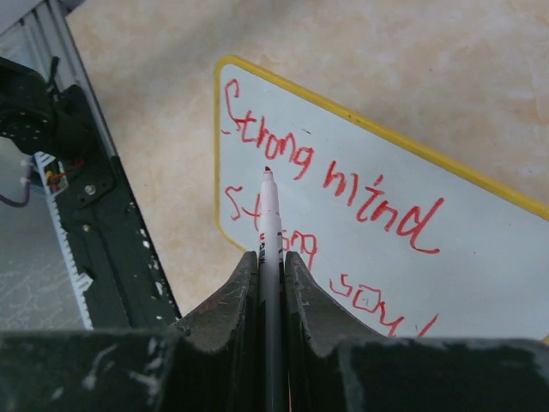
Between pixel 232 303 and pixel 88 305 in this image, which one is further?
pixel 88 305

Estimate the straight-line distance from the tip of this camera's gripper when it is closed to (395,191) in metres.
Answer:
0.131

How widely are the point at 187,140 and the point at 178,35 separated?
6.68 inches

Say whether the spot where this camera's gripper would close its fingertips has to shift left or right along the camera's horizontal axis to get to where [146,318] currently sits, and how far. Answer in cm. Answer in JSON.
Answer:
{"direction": "left", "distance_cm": 16.0}

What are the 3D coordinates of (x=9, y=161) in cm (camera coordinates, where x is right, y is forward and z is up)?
(-42.8, 60.5, 7.1)

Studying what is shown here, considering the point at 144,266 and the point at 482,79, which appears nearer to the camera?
the point at 482,79

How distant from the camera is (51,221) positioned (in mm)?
544

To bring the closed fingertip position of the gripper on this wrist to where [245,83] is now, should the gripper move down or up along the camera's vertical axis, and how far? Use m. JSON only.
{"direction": "up", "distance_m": 0.116}

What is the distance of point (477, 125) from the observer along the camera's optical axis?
0.384 metres

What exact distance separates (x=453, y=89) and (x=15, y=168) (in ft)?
2.112

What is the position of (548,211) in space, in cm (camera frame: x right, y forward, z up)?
(14.6, 19.1, -0.3)

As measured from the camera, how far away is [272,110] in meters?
0.284

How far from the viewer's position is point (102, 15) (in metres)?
0.612

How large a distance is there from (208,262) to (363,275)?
213 mm

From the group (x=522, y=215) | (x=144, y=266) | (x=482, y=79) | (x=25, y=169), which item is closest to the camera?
(x=522, y=215)

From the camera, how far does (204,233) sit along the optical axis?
465mm

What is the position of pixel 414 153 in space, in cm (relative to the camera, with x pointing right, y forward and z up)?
(8.6, 22.4, 3.2)

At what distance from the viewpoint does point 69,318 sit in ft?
1.632

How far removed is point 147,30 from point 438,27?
416mm

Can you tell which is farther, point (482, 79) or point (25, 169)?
point (25, 169)

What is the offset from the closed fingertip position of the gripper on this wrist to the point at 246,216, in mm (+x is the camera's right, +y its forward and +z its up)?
(-28, 229, 11)

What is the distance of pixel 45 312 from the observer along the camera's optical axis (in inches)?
20.15

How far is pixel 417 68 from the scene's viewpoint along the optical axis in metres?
0.419

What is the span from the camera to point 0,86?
41.4cm

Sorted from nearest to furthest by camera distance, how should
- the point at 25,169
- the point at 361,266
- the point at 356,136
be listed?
the point at 356,136, the point at 361,266, the point at 25,169

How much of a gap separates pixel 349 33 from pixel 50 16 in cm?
53.4

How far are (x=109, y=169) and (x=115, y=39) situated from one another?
0.731 feet
